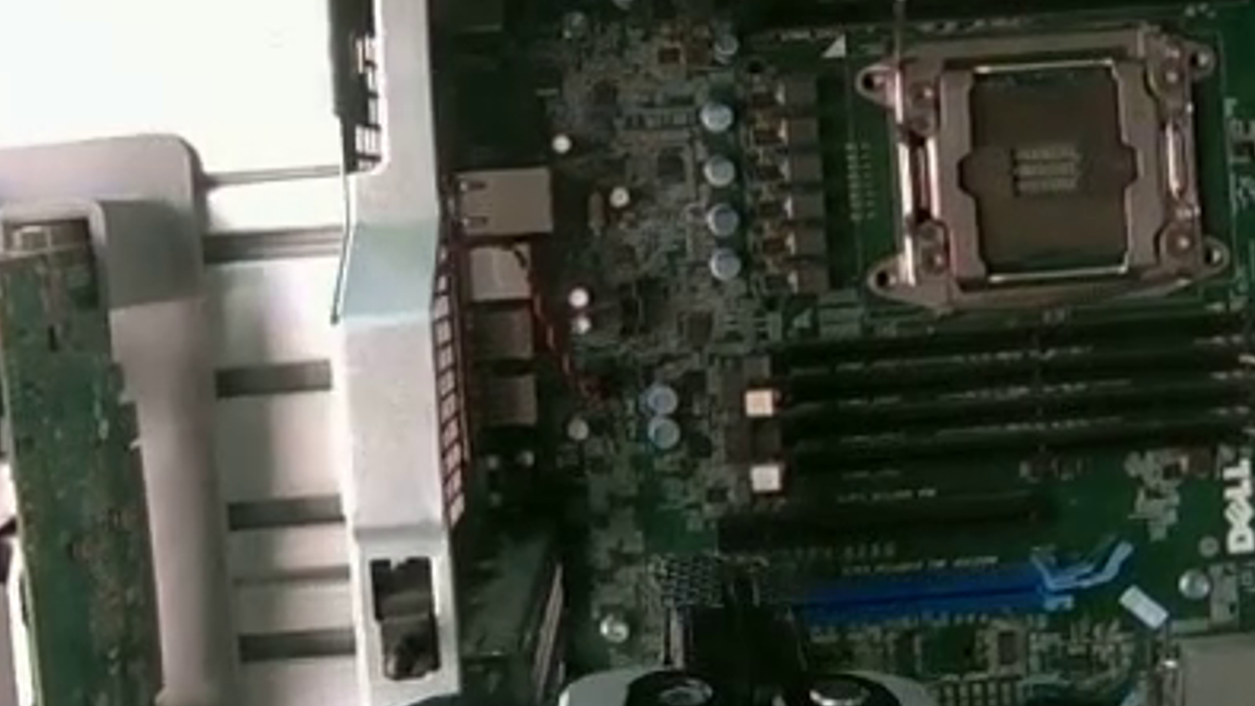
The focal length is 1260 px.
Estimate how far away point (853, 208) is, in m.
0.35
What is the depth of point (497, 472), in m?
0.33
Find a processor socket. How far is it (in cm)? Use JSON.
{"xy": [1046, 173], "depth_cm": 35.2}
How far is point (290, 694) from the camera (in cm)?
36.9
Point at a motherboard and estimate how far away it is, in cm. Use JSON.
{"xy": [992, 252], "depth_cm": 35.1}
